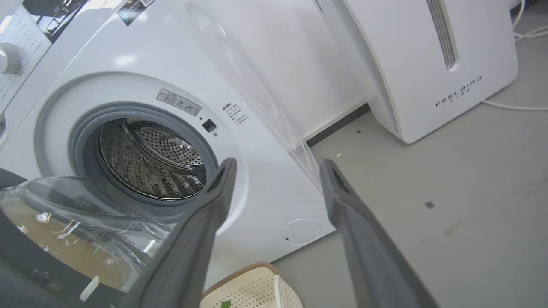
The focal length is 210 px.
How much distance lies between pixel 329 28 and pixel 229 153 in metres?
0.488

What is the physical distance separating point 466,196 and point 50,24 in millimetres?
950

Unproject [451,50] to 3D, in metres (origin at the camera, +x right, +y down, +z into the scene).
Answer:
(0.463, -0.261, 0.526)

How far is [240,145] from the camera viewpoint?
0.466m

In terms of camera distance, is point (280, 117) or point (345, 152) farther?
point (345, 152)

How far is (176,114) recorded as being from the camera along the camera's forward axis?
0.441 metres

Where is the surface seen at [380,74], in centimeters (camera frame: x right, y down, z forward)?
(30.7, -21.9, 59.4)

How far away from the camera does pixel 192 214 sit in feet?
0.255

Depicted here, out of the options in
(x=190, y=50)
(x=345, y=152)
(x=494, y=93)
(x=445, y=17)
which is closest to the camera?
(x=190, y=50)

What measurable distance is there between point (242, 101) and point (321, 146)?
0.661m

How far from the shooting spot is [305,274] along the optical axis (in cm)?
59.5

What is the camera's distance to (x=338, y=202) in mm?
87

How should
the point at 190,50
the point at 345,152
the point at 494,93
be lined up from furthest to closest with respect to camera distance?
the point at 345,152, the point at 494,93, the point at 190,50

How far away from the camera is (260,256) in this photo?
667 mm

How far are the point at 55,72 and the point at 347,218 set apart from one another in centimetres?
57.9

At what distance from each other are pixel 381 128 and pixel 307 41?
44.5 cm

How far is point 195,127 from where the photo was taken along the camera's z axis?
46.1 cm

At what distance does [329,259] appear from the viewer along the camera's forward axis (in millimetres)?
586

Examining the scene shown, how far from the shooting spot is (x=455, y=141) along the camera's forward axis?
0.598 m

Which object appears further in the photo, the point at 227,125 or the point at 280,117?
the point at 280,117

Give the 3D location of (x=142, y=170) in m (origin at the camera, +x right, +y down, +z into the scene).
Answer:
(-0.428, 0.061, 0.691)

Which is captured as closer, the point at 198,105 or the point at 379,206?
the point at 198,105

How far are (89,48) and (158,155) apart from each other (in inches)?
17.97
